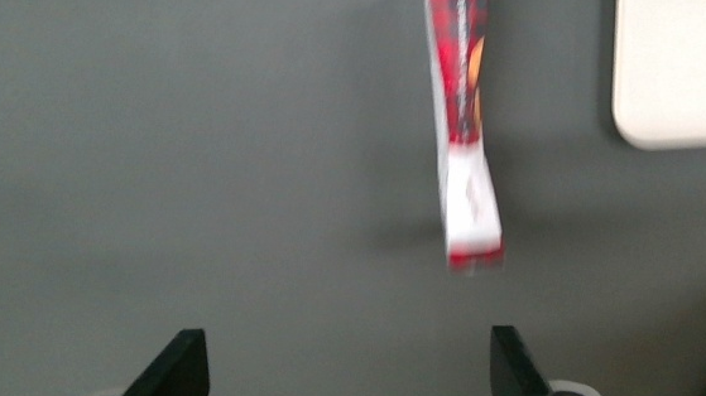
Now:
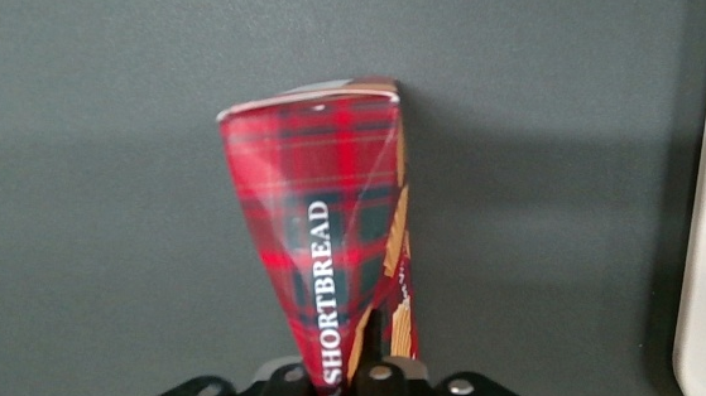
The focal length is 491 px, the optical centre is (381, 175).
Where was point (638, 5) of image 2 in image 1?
out of view
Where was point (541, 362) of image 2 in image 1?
[544, 124]
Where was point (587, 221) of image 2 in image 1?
[562, 44]
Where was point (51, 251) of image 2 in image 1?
[279, 92]
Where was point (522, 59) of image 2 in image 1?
out of view
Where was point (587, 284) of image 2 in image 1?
[565, 78]
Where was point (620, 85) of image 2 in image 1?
out of view
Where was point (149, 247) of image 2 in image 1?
[333, 83]
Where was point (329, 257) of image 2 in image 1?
[466, 25]
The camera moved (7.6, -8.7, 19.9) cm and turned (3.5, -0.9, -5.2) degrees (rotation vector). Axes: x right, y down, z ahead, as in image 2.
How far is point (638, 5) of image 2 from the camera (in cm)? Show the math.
Match in image 1: out of view, so can't triangulate
Depth by eye ≈ 18.6 cm
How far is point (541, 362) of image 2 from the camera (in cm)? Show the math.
Match in image 1: (544, 124)
Lens distortion: small
Without the rotation = (544, 124) rotated by (-3.5, 0.9, 5.2) degrees = (555, 169)
Parallax in y = 169 - 362 = -193 px
Pixels from centre = 169 - 175 = -6 px
Depth = (focal length × move down - pixels from centre × move ahead) / parallax = (491 × (-8.7) - (-6) × 19.9) / (-193) = (-4271.7 - (-119.4)) / (-193) = -4152.3 / (-193) = 21.5 cm
